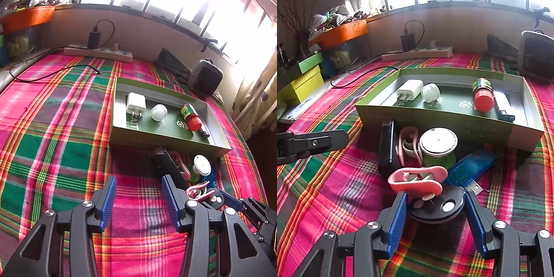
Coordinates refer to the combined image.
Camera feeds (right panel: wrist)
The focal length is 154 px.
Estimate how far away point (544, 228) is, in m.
0.101
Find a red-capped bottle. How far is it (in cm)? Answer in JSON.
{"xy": [482, 95], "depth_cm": 18.5}
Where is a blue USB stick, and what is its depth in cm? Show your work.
Location: (469, 167)
Opposite edges: (462, 158), (477, 177)
Span in pixels = sqrt((477 - 462)^2 + (177 - 158)^2) = 24 px
Actual span ≈ 2.3 cm
Depth = focal length * actual span / span in pixels = 154 * 2.3 / 24 = 14.8 cm
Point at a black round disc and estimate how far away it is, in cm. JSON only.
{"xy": [439, 209], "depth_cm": 10.7}
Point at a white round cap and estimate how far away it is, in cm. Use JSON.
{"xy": [430, 92], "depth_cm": 21.5}
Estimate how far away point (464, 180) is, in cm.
13.1
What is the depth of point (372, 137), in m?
0.196
